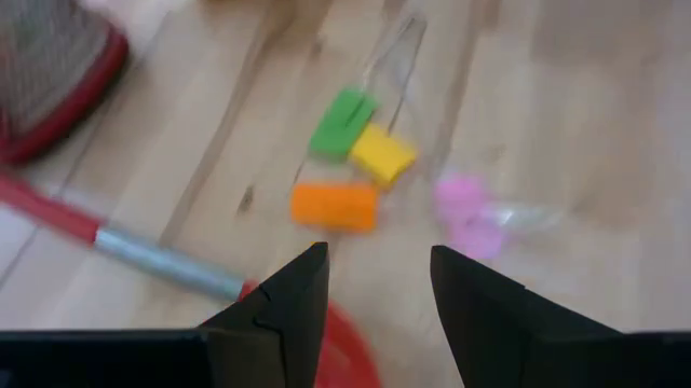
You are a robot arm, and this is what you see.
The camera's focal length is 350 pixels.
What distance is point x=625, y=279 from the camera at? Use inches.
The camera is 8.6 inches from point x=625, y=279.
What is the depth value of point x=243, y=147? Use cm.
About 26.8 centimetres.
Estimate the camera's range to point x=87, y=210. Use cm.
I'd estimate 25.5 centimetres.
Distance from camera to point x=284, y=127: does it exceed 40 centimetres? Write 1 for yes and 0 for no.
0
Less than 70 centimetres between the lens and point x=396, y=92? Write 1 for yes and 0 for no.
1
